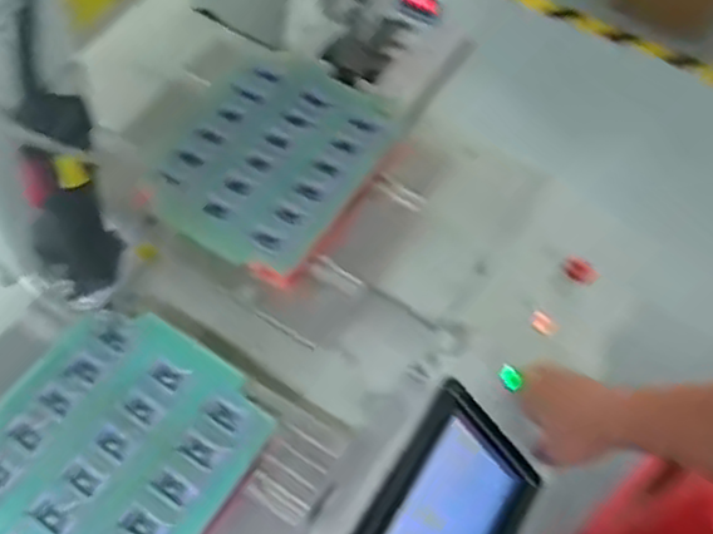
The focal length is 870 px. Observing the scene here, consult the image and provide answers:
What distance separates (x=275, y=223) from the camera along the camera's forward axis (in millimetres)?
758

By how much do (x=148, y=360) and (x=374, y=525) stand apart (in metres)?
0.247

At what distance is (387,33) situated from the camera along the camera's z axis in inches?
34.59

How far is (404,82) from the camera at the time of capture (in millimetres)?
891

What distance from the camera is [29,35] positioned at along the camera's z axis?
42.4cm

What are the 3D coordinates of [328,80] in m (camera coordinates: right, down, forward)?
(-0.028, -0.182, 0.835)

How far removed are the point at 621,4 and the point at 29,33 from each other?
7.280ft

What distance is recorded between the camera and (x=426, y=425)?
0.784 meters

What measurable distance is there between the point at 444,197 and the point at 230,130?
0.691ft

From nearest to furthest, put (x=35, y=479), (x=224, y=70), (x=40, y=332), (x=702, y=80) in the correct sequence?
(x=35, y=479) → (x=40, y=332) → (x=224, y=70) → (x=702, y=80)

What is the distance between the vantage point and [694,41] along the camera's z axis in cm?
224.1

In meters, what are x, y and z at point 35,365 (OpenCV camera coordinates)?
(-0.250, 0.075, 0.672)

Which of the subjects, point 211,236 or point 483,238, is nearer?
point 211,236

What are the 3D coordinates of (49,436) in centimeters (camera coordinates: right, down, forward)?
(-22.6, 12.3, 64.1)

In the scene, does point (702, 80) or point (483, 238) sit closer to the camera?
point (483, 238)

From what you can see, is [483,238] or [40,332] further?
[483,238]

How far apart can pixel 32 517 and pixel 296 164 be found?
1.195 feet

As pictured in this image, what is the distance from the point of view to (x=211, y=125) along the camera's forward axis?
31.89 inches

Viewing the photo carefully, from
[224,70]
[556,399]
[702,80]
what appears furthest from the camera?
[702,80]

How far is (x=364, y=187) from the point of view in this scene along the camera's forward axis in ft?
2.619

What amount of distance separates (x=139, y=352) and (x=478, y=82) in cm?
160.1

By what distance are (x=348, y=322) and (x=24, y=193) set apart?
1.144ft

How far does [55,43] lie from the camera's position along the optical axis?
44.4cm
